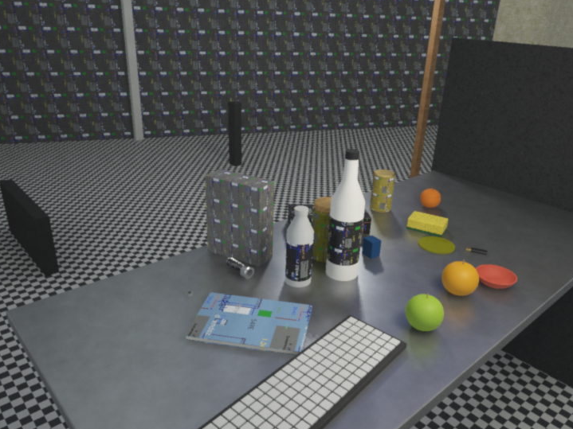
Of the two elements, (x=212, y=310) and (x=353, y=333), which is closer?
(x=353, y=333)

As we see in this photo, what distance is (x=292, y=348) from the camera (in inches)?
34.60

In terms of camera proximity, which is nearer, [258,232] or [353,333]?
[353,333]

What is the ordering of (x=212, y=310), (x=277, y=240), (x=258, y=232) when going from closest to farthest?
(x=212, y=310)
(x=258, y=232)
(x=277, y=240)

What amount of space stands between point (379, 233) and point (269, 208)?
14.81 inches

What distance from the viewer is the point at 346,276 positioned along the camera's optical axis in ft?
3.647

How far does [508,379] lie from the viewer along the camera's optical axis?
1.714 m

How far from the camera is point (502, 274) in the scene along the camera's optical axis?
3.743ft

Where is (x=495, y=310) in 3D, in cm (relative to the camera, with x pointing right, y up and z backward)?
(44.8, -20.5, -102.6)

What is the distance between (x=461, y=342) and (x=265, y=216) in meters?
0.502

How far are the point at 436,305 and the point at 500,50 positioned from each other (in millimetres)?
1067

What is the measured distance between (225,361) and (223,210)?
407mm

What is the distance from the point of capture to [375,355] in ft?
2.809

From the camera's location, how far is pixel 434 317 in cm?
91.6

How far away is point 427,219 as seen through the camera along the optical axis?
1.373 metres

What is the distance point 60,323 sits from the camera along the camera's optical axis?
0.942 m

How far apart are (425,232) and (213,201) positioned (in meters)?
0.610

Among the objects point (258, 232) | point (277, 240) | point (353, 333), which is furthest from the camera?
point (277, 240)

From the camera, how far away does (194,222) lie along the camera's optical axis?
2.843 metres

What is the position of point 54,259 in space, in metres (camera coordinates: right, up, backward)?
(-1.070, -0.206, -2.251)

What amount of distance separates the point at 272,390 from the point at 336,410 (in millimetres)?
105

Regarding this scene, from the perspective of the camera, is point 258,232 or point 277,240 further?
point 277,240

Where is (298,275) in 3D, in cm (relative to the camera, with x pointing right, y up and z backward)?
(2.7, -13.7, -107.3)
